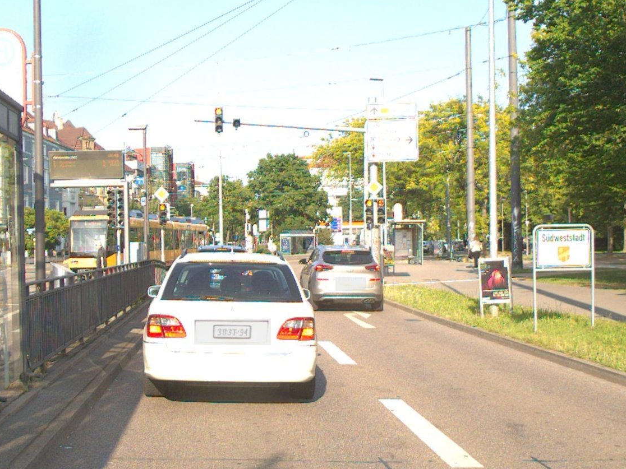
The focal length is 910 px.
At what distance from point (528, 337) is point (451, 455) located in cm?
805

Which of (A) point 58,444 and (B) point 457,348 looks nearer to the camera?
(A) point 58,444

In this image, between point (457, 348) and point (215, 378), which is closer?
point (215, 378)

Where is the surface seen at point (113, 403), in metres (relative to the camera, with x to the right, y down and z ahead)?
(-1.99, 1.61, 8.86)

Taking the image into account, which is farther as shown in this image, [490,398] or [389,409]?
[490,398]

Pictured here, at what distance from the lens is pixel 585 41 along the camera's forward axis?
82.6 ft

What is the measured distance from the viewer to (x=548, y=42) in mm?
24033

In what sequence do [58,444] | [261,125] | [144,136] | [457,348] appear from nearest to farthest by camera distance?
[58,444], [457,348], [144,136], [261,125]

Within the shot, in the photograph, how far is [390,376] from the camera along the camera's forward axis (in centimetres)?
1136

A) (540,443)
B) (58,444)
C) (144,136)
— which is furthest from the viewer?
(144,136)

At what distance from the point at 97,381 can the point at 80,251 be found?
3635 cm

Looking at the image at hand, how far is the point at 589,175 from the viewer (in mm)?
27920

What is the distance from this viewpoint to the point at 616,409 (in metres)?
9.18

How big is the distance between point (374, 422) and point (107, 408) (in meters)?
2.58

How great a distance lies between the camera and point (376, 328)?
1808 cm

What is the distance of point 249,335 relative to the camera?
851cm

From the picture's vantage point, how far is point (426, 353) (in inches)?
544

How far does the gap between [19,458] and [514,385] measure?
642 cm

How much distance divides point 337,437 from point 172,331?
5.96ft

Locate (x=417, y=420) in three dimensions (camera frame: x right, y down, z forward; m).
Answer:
(0.95, 1.62, 8.32)

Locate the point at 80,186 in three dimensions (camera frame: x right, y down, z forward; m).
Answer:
(-5.25, -1.04, 20.13)

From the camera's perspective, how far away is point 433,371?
11.7 m

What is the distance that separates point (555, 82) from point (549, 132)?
2.00 metres
